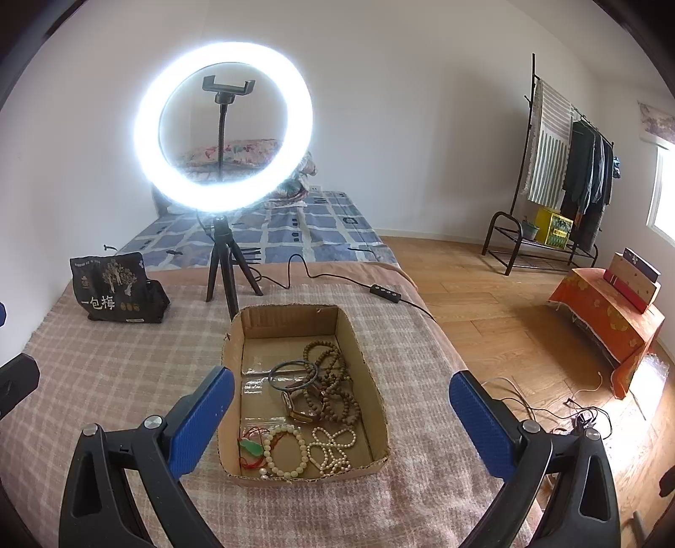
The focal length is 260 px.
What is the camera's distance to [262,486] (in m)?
0.215

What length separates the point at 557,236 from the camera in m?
1.495

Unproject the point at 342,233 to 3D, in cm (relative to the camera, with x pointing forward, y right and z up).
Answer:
(93.8, 1.0, 21.7)

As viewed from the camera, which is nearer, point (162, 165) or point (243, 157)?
point (162, 165)

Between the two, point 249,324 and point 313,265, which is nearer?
point 249,324

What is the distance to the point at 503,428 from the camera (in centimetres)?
6.3

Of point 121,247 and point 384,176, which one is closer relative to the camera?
point 121,247

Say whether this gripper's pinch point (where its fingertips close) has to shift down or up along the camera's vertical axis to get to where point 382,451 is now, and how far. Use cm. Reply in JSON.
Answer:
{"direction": "down", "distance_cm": 13.3}

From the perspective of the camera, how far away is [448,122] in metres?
1.420

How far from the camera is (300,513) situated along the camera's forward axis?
19.9 centimetres

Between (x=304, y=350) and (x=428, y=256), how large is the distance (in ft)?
4.639

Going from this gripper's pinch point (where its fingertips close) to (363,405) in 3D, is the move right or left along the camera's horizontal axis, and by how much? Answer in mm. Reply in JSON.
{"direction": "right", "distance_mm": 29}

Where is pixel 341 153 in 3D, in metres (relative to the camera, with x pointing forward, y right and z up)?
(1.499, 0.014, 0.896)

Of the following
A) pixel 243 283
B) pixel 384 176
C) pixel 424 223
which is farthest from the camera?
pixel 424 223

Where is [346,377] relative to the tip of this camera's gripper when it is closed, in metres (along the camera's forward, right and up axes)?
(0.220, 0.008, -0.081)

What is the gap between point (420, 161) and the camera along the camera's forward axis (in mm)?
1579

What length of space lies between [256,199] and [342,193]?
1277 mm

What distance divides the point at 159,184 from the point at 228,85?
17.3 centimetres

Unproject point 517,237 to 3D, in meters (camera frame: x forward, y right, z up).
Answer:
(1.465, 1.225, 0.379)

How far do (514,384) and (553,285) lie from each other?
1.304 meters

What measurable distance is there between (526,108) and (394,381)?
96.11 inches

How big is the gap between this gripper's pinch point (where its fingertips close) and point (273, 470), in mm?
204

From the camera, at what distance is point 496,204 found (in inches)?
70.92

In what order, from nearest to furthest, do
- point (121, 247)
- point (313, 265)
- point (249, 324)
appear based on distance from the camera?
point (249, 324) < point (313, 265) < point (121, 247)

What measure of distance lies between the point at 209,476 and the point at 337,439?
163 mm

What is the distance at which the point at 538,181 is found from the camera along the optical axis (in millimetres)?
1289

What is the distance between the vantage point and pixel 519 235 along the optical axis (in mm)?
1380
